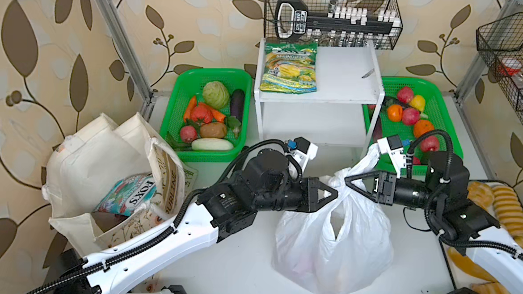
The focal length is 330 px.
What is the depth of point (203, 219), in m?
0.517
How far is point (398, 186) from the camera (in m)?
0.654
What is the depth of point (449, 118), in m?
1.032
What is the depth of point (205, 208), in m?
0.522
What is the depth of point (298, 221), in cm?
77.4
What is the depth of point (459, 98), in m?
1.240
